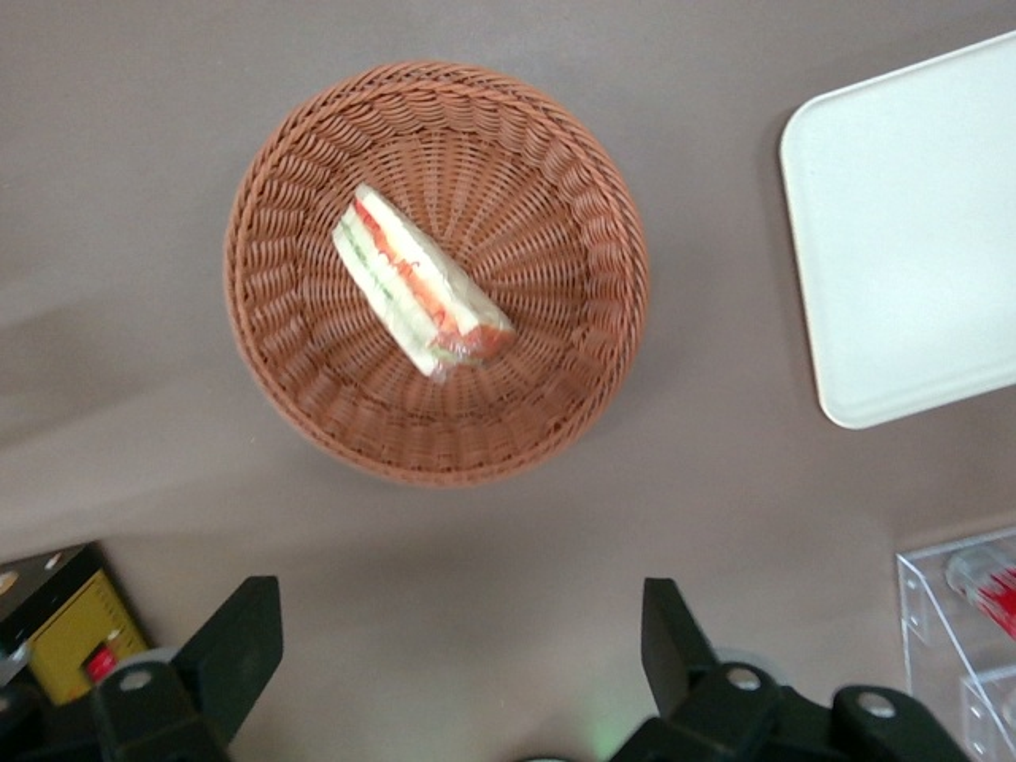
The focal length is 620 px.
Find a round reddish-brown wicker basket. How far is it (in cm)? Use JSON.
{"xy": [540, 397], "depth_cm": 48.9}
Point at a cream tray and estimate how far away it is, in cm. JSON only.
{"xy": [923, 238], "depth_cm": 47.6}
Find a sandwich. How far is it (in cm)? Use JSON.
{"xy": [418, 286], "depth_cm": 37.8}
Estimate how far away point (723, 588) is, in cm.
57.6
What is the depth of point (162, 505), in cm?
53.5
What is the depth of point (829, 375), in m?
0.51
